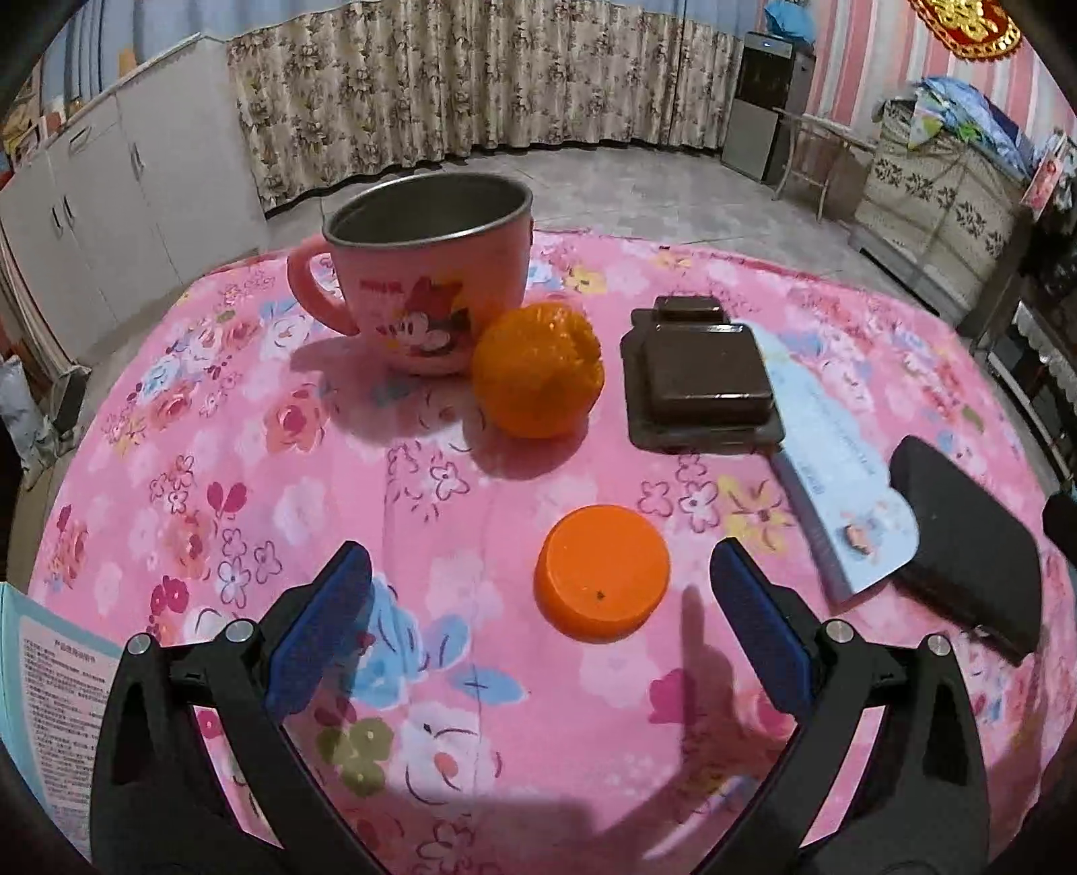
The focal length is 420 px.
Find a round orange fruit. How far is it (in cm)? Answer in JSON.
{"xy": [536, 371], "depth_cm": 12.3}
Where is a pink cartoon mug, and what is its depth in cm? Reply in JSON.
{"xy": [431, 268], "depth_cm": 11.8}
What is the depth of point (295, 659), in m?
0.06
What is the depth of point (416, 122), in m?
1.50
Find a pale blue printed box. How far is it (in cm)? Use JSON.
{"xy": [828, 471], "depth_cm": 13.3}
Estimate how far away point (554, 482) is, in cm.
14.3
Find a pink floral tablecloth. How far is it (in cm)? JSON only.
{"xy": [201, 471], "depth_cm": 13.9}
